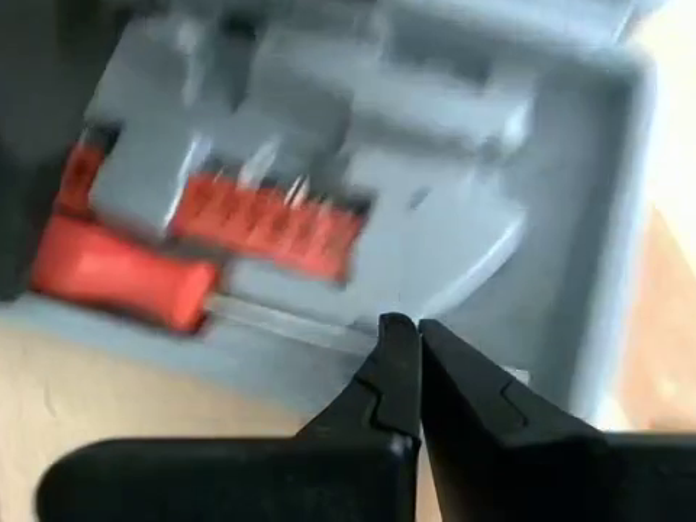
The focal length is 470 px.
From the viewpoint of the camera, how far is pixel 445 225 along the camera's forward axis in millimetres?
130

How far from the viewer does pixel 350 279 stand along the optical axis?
12.7cm

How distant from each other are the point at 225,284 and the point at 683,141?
155mm

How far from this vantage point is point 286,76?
13.8 centimetres

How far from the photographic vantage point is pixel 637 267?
0.14 metres

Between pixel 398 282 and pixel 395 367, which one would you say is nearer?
pixel 395 367

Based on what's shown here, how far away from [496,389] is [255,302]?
0.07 m

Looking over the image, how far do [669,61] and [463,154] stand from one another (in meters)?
0.09

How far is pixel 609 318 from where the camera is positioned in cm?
12.5

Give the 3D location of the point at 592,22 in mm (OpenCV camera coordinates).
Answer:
(76, -74, 140)

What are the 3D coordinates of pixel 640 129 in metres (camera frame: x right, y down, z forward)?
(0.089, -0.040, 0.137)

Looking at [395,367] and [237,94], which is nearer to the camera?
[395,367]

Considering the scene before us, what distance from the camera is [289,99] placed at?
0.459 feet

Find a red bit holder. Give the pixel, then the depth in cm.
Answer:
(263, 218), 13.1 cm

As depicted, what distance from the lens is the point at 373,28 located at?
14.0 cm

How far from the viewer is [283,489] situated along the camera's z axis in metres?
0.04

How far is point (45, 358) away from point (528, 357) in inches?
5.45
